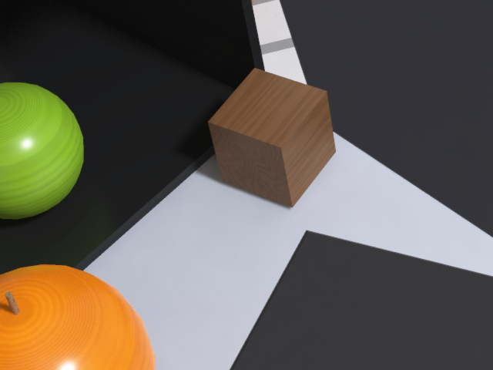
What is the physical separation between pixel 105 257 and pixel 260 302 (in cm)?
7.7

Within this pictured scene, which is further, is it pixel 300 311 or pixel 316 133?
pixel 316 133

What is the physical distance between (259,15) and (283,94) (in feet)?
0.36

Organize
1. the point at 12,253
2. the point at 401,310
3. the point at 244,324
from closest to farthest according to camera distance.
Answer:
the point at 401,310, the point at 244,324, the point at 12,253

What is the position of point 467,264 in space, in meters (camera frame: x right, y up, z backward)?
(0.092, -0.033, -0.577)

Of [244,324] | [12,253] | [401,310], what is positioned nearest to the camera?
[401,310]

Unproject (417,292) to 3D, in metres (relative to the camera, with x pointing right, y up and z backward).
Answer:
(0.031, -0.019, -0.250)

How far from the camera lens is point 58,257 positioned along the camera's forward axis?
0.60 m

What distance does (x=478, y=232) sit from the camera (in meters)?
0.59

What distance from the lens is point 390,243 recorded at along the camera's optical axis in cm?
59.1

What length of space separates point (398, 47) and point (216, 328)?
1.13 m

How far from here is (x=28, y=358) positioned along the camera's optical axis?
48.4cm

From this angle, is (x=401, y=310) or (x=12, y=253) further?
(x=12, y=253)

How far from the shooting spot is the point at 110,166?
63.9 cm

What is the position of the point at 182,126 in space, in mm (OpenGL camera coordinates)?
(-30, 28, -650)

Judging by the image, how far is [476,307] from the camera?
0.25 meters

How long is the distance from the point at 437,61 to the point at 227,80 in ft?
3.29

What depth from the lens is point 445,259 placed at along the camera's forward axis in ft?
1.91

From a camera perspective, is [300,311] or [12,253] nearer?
[300,311]

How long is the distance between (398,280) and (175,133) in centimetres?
40.1

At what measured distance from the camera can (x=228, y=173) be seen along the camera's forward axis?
24.48 inches

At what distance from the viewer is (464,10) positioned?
1.69m

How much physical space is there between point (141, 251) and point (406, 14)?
114.2 cm
